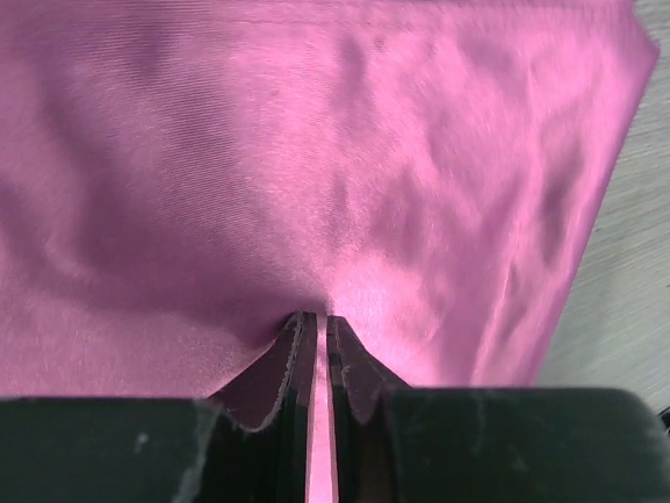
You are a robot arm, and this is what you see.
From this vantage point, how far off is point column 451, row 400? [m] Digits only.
0.034
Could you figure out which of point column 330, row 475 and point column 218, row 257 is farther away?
point column 330, row 475
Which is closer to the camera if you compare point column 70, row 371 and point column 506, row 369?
point column 70, row 371
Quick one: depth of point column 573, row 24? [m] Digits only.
0.155
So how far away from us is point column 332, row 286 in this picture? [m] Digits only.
0.145
